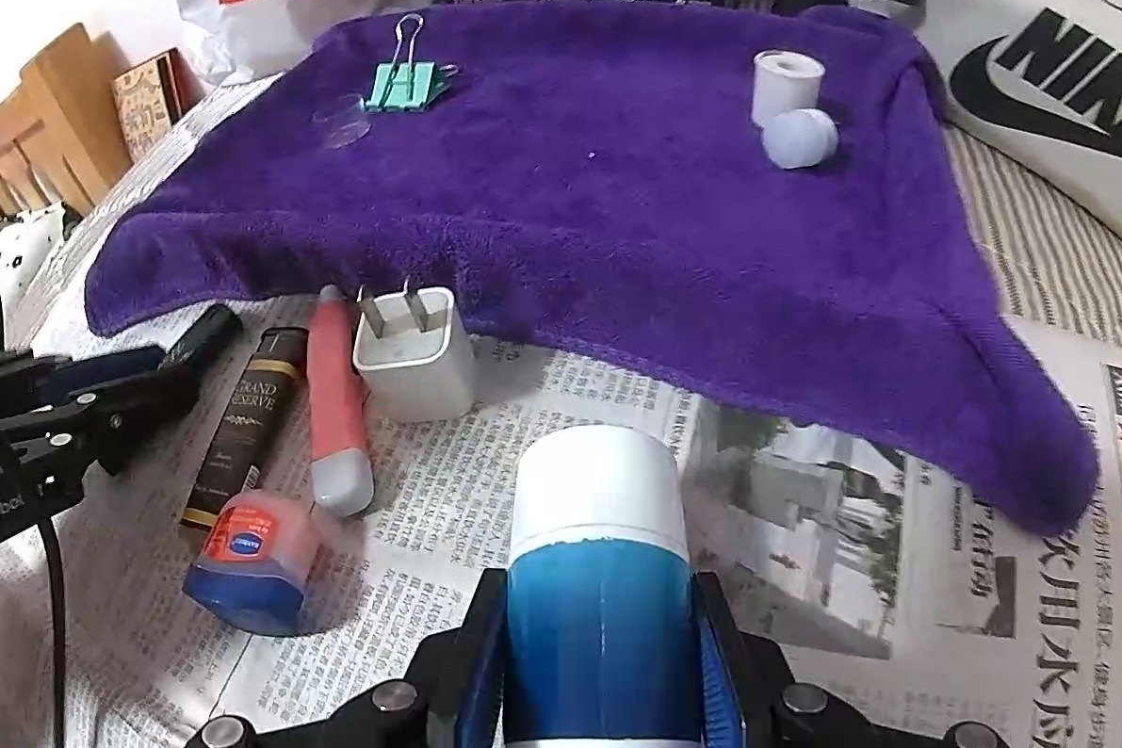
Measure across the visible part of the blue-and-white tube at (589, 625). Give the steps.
Actual size ≈ 3.3 cm
Endpoints: (507, 625), (691, 625)
Apparent size = 691 - 507 = 184 px
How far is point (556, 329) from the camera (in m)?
0.163
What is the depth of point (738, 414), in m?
0.155
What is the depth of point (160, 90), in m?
0.492
